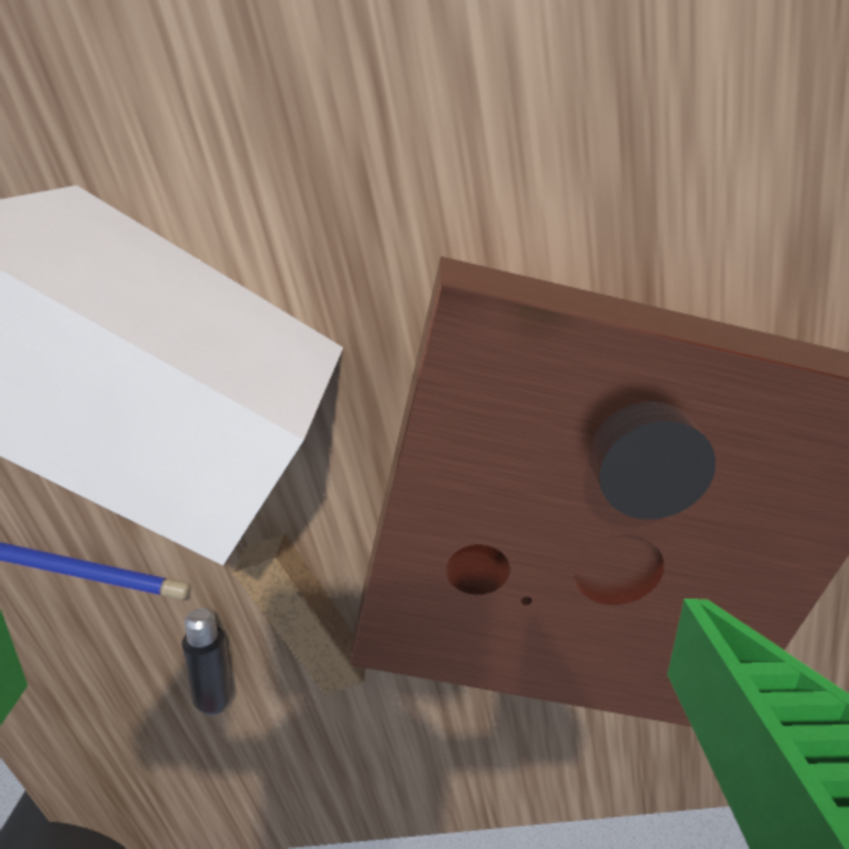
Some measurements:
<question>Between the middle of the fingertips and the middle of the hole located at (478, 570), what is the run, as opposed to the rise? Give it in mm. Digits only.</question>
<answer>71</answer>
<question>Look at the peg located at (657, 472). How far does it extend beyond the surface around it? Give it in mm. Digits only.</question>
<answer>13</answer>
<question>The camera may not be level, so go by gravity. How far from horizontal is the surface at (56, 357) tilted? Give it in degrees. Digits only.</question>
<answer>0</answer>
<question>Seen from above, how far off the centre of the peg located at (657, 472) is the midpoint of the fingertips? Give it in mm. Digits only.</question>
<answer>79</answer>
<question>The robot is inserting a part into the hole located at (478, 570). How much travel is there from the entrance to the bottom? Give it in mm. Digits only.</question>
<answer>17</answer>
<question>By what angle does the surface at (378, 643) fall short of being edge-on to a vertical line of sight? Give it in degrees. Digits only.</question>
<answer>90</answer>
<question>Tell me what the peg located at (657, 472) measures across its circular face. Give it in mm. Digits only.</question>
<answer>33</answer>
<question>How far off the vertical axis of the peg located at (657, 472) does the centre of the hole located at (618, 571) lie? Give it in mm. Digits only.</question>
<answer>47</answer>
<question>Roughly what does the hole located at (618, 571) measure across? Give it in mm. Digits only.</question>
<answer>31</answer>
